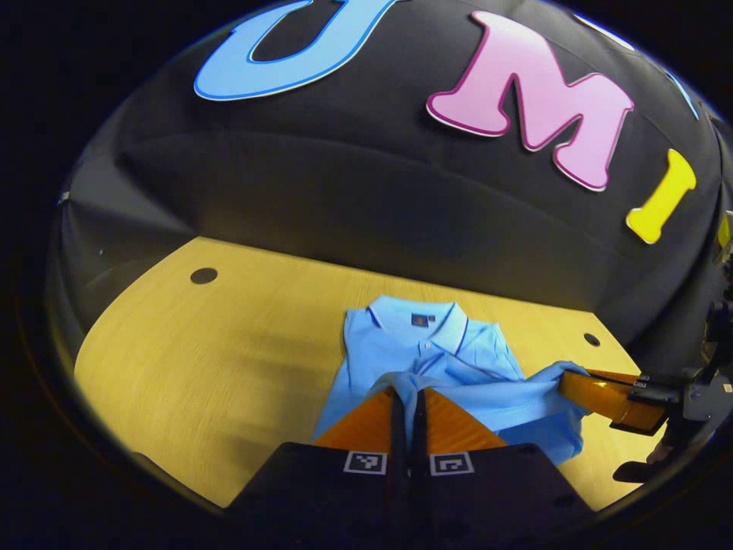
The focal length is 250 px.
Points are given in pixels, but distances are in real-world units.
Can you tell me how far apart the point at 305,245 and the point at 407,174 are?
0.721 ft

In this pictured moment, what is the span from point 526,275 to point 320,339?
38.9 cm

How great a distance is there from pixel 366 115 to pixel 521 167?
0.746 feet

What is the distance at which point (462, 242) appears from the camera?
36.7cm

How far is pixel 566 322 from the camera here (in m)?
0.39

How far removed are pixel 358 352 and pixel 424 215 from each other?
0.24m

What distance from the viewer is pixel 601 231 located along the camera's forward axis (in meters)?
0.28

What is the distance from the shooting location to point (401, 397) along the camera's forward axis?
0.387ft

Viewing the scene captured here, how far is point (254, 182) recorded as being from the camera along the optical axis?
1.070ft

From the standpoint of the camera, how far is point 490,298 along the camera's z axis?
433mm

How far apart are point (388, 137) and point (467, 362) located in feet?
1.17

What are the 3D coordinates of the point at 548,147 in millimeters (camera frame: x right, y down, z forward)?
(245, -214, 224)

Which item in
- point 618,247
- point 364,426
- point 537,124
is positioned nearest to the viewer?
point 364,426

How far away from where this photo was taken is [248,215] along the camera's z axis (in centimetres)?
37.6

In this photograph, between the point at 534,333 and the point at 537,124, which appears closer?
the point at 537,124

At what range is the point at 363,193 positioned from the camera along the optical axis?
0.33 metres

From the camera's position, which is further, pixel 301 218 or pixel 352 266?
pixel 352 266

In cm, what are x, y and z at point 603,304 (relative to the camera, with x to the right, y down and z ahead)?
(60.4, 8.8, 39.6)

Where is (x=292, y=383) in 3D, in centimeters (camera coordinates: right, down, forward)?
(-8.5, 13.1, 23.1)

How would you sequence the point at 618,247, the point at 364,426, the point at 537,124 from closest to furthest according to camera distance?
the point at 364,426 < the point at 537,124 < the point at 618,247

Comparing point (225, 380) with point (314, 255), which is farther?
point (314, 255)

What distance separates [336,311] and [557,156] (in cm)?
42.3

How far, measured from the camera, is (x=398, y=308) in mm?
386
